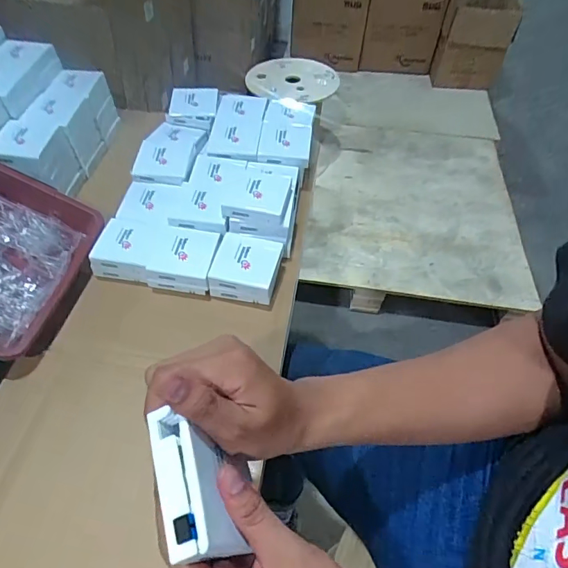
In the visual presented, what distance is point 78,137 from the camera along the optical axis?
2.370 feet

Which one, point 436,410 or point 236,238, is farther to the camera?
point 236,238

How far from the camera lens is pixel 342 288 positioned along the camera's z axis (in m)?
1.49

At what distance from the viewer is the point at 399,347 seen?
5.112 feet

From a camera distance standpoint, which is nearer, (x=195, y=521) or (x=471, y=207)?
(x=195, y=521)

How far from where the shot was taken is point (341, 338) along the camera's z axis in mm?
1546

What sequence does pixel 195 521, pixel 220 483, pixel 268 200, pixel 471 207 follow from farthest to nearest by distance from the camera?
pixel 471 207, pixel 268 200, pixel 220 483, pixel 195 521

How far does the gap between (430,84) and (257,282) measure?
2213mm

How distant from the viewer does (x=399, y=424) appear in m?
0.34

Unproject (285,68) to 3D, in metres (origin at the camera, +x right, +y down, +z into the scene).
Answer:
(0.000, -0.730, 1.559)

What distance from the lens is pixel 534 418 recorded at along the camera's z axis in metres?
0.38

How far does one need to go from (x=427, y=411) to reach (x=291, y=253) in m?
0.37

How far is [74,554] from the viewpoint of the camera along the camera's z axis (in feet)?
1.68

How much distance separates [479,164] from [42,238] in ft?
6.16

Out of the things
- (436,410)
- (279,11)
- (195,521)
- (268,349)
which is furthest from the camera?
(279,11)

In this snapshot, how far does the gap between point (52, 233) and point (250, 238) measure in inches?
11.35

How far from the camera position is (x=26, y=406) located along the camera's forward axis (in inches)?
20.93

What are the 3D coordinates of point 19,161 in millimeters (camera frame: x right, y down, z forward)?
(-384, -176, 627)

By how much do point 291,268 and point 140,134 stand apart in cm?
41.1

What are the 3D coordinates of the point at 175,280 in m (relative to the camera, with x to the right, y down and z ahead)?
(-0.149, -0.004, 0.593)

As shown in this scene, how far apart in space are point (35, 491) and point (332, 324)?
3.759ft

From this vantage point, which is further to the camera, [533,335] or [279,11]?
[279,11]

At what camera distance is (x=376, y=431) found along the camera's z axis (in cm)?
34.0
